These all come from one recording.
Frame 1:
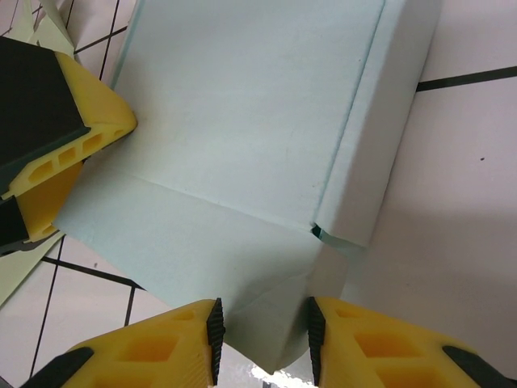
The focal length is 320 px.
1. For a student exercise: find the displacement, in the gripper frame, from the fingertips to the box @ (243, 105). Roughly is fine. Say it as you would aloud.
One centimetre to the left, five centimetres up and five centimetres forward.
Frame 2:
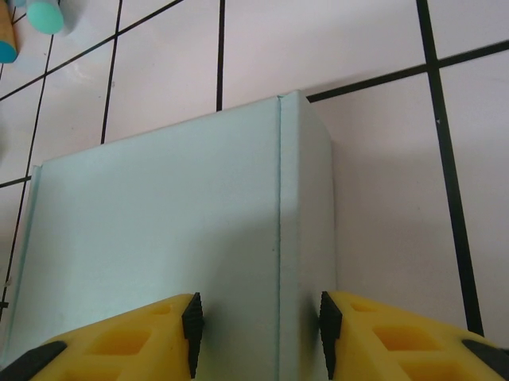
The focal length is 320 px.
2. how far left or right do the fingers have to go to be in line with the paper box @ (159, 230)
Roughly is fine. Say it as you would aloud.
Four centimetres to the left.
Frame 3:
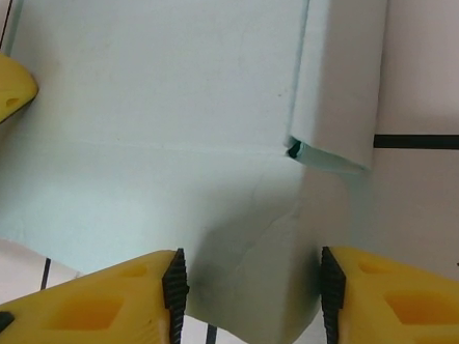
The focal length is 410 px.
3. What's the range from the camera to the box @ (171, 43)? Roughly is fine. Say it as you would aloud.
Twelve centimetres.
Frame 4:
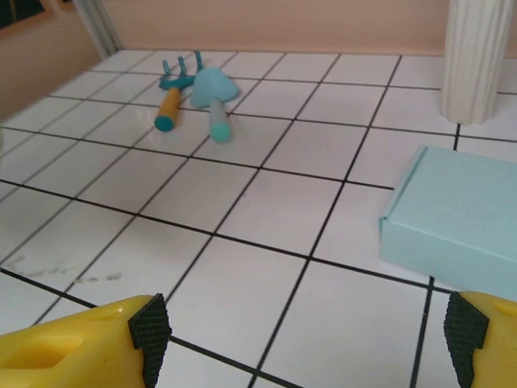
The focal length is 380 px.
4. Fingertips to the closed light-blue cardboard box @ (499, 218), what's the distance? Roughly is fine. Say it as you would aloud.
Twenty-three centimetres.
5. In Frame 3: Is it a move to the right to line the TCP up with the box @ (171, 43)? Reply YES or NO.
NO.
